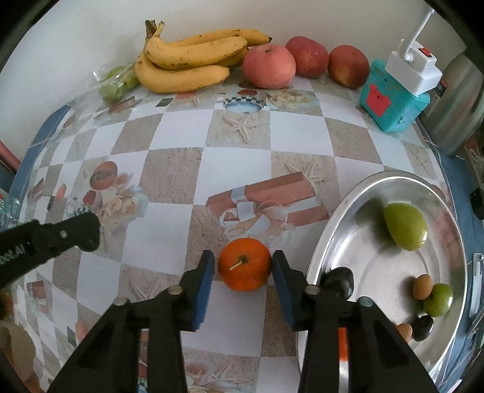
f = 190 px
Is the round steel tray at <355, 239> sitting left or right of the orange at <244, 261> in the photo? -> Right.
Is the gripper opening of 0.019 m wide enough to fit around the orange at <244, 261>? -> No.
